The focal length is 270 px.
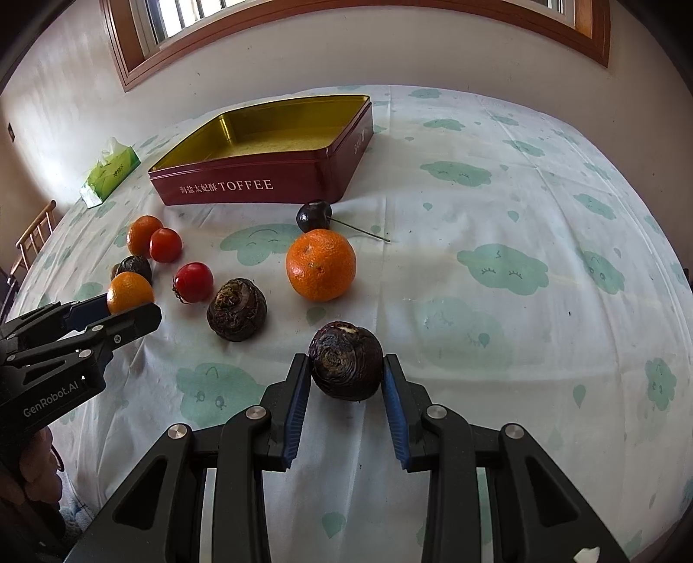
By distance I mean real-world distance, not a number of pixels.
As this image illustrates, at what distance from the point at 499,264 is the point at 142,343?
0.877ft

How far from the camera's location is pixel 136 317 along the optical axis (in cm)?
12.3

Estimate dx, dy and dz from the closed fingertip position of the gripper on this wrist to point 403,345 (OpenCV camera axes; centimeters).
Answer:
(3.0, -0.8, 1.1)

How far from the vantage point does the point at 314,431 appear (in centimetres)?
11.9

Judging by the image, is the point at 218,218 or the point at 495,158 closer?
the point at 218,218

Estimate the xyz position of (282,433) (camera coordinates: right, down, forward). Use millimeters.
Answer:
(-18, 40, 67)

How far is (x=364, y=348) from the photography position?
0.11 meters

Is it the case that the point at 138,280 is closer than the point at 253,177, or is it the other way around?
the point at 138,280

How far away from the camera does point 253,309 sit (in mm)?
145

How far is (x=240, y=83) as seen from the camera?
55.1 cm

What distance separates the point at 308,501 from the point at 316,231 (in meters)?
0.14

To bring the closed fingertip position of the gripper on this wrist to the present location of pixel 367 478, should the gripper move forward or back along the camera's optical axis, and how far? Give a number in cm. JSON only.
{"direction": "back", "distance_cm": 2.6}

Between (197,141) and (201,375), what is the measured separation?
330 mm

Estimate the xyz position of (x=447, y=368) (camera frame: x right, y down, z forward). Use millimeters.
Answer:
(54, 40, 130)

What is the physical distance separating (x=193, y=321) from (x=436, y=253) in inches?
6.89

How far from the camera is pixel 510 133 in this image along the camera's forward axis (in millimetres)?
296

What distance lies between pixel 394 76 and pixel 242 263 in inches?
25.24

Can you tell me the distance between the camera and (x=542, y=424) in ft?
0.34

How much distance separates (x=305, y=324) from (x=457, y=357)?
0.289 ft

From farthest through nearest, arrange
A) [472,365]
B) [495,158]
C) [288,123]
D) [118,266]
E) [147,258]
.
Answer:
[288,123] > [495,158] > [147,258] > [118,266] > [472,365]

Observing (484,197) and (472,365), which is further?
(484,197)

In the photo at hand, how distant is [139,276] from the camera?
0.14 meters

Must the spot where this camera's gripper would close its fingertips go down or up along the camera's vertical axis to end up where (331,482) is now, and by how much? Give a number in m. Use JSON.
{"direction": "down", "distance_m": 0.053}

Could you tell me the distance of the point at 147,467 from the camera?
0.04 metres

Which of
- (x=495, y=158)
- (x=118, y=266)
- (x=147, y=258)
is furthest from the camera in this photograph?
(x=495, y=158)

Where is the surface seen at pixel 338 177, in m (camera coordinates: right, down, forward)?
(-0.006, -0.092, 0.198)

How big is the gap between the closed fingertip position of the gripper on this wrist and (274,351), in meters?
0.04
